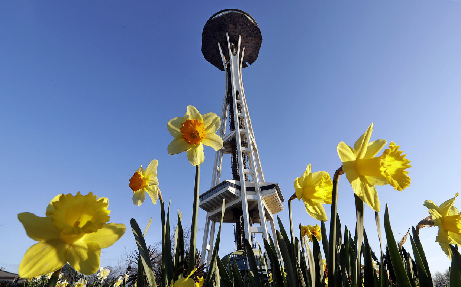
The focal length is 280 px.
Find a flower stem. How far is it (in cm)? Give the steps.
Location: (193, 222)
Edge pixels: (190, 273), (198, 165)
Size in the image = sqrt((198 - 190)^2 + (273 - 165)^2) = 108 px
Real size ≈ 19.0 cm
Depth = focal length * real size / size in the image = 280 * 19.0 / 108 = 49.3 cm
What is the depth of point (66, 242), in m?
0.415
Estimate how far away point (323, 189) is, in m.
0.491
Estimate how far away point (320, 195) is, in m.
0.492
